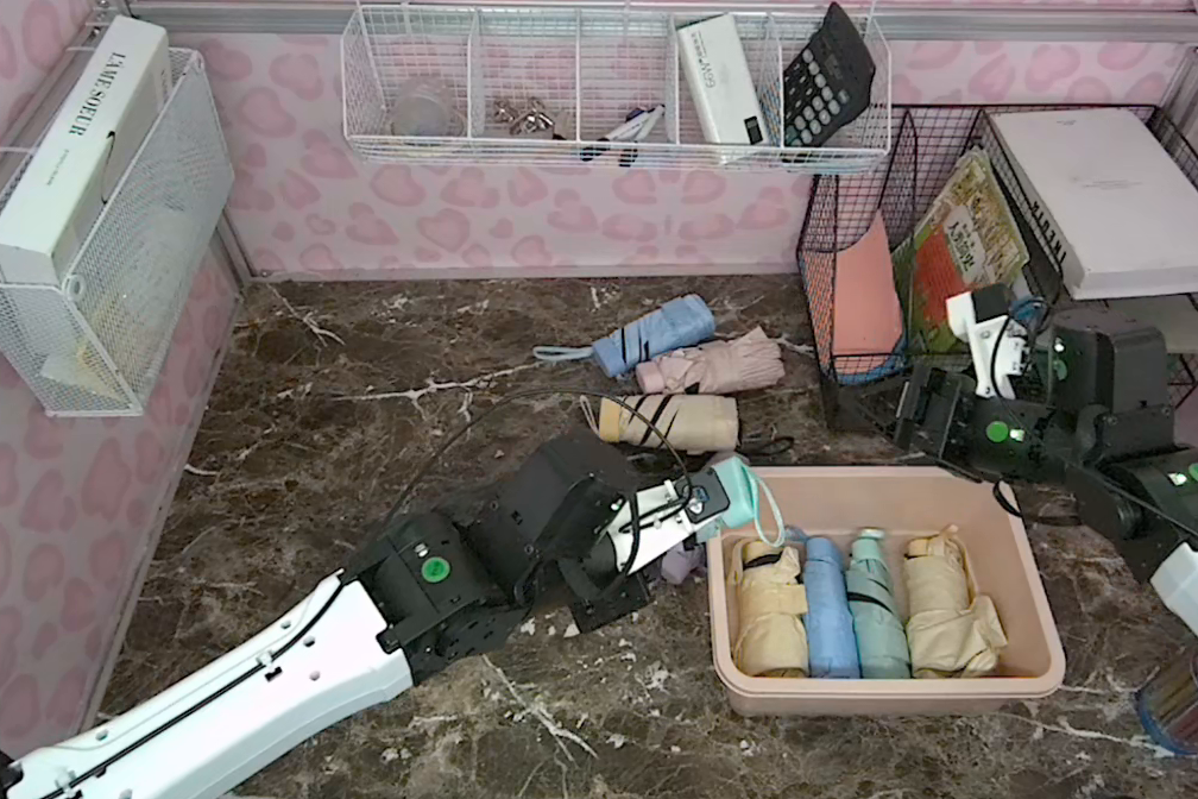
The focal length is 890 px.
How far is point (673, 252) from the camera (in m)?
1.253
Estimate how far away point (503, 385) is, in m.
1.115
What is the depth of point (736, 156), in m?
0.931
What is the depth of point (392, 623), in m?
0.470
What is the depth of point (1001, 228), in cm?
98.2
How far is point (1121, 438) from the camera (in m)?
0.564
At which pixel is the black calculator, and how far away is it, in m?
(825, 85), 0.934 m
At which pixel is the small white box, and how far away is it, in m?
(719, 64), 0.929 m
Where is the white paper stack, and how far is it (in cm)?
(1120, 214), 95.2 cm
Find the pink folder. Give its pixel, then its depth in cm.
(871, 307), 114.3 cm
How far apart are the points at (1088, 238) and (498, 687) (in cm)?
75.7
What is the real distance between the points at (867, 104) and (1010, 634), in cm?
53.1
